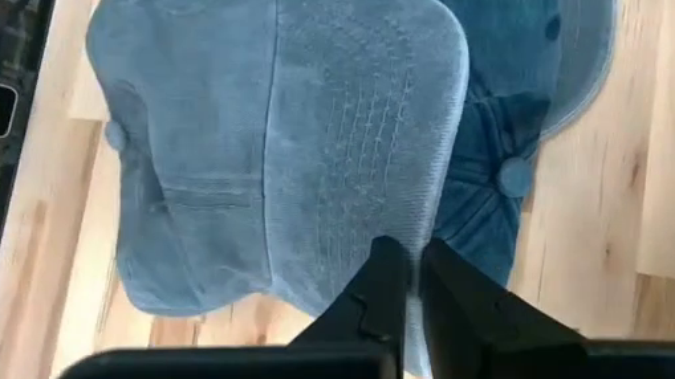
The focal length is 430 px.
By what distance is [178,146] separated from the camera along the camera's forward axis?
160 mm

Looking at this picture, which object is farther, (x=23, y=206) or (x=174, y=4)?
(x=23, y=206)

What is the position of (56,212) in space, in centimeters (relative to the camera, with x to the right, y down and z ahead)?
(-21.4, 1.8, 34.6)

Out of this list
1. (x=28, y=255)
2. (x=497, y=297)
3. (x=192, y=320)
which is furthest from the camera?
(x=28, y=255)

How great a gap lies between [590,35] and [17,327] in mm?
430

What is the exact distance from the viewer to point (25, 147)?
37.4cm

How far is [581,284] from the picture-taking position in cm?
18.0

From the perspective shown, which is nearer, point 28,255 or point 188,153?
point 188,153

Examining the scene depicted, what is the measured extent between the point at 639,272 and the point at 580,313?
0.099ft

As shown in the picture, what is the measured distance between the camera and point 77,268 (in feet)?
1.073

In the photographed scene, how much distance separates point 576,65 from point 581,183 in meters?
0.053

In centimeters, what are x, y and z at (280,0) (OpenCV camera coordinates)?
(-1.9, -6.3, 14.4)

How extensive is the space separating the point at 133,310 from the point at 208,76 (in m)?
0.206

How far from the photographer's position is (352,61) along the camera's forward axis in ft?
0.436

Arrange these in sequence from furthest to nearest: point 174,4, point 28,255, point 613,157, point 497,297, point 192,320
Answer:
point 28,255 → point 192,320 → point 613,157 → point 174,4 → point 497,297

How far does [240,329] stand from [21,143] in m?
0.269

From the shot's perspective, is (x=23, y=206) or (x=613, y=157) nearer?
(x=613, y=157)

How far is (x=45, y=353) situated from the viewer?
1.087 ft

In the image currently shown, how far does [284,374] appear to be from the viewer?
3.5cm

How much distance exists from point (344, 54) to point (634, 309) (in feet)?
0.519

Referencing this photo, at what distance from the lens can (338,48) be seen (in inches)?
5.31

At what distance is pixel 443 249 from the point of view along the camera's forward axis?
0.309 ft

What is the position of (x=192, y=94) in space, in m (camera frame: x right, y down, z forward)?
(-0.051, -0.034, 0.157)
